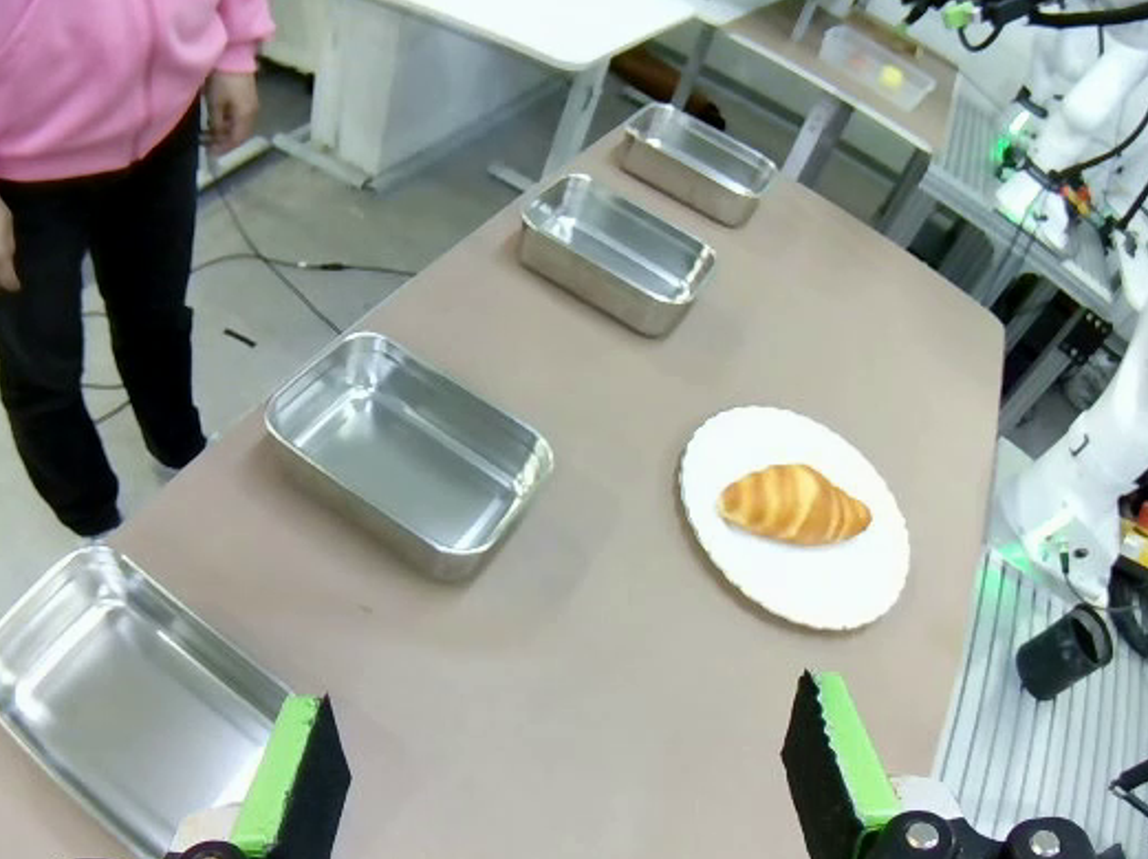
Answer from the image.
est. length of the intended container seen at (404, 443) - 7.3 inches.
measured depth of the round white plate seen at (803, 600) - 23.5 inches.
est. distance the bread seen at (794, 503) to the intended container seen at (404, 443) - 12.2 inches.
